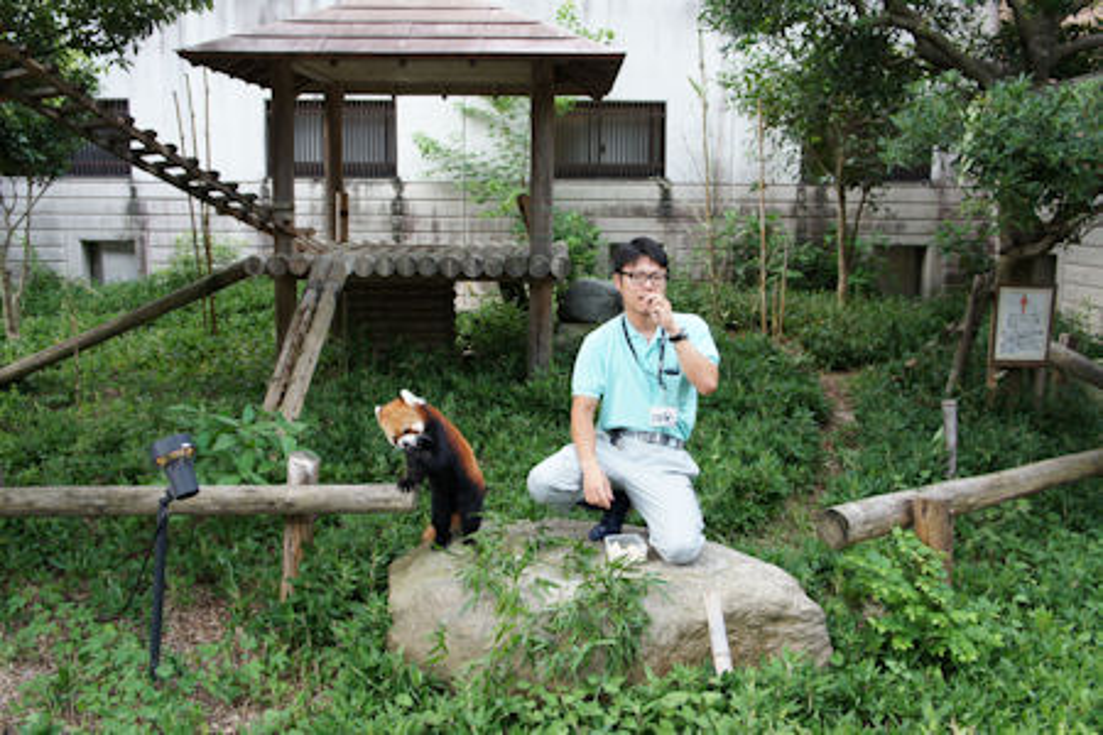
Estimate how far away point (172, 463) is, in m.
4.180
